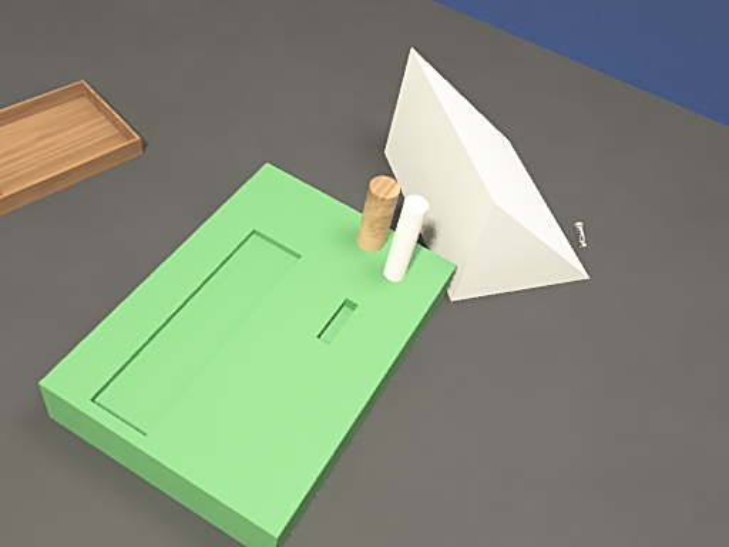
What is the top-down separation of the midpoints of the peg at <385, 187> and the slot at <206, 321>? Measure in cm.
10.9cm.
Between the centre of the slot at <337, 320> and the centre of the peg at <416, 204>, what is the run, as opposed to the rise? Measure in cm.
4.8cm.
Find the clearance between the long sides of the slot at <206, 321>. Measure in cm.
3.3cm.
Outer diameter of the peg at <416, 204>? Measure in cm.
1.2cm.
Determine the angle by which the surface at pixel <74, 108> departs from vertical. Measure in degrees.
89°.
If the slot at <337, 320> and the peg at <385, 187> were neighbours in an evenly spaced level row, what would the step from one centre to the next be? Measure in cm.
6.1cm.
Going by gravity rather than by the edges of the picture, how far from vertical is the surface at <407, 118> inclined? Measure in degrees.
0°.
